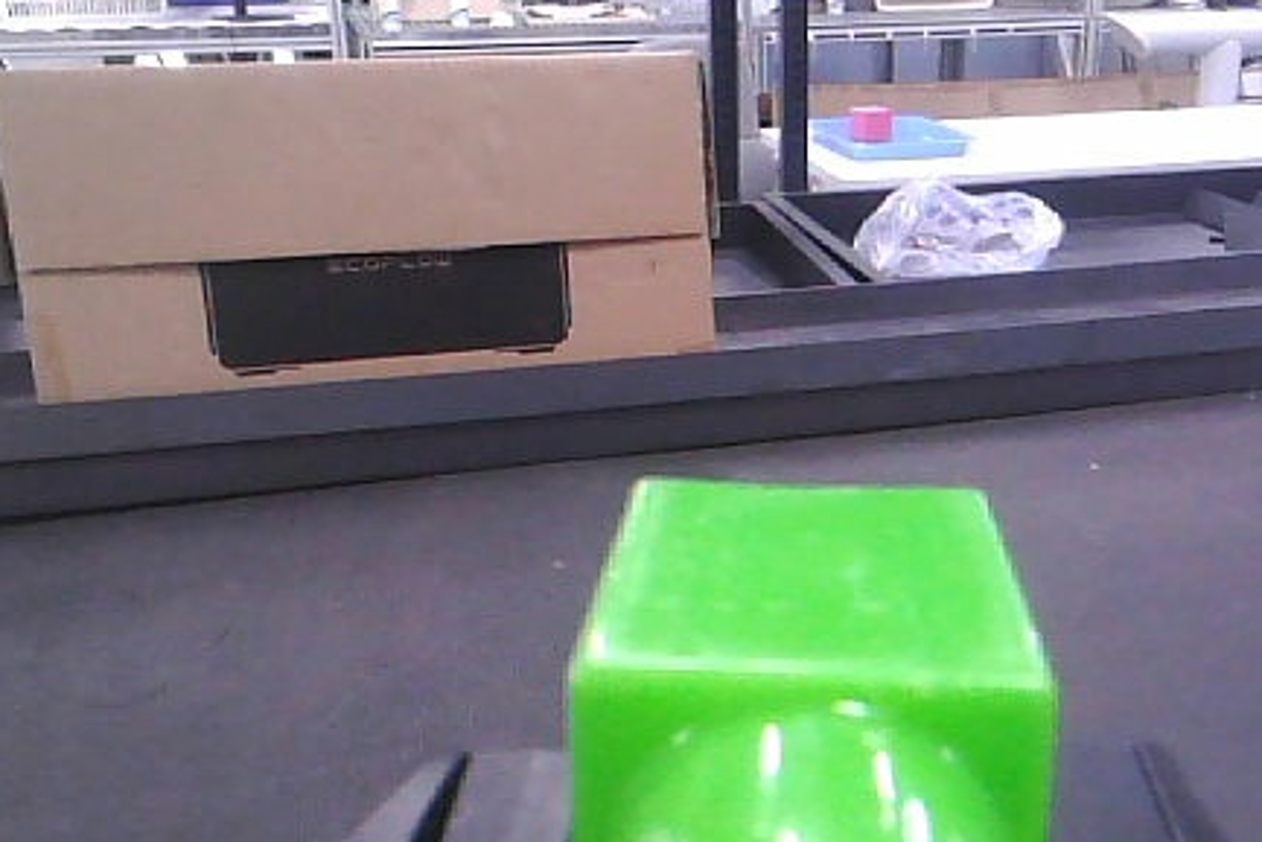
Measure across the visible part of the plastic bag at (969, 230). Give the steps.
Real span: about 24.7 cm
Edge pixels: (861, 230), (1062, 230)
Span in the image = 1062 - 861 = 201 px
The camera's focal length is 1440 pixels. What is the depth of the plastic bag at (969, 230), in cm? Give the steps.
Depth = focal length * real span / span in the image = 1440 * 24.7 / 201 = 177.0 cm
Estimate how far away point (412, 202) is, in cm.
93.5
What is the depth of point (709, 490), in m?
0.117
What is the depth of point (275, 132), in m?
0.901
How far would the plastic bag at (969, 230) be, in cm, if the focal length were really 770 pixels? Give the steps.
Depth = focal length * real span / span in the image = 770 * 24.7 / 201 = 94.6 cm
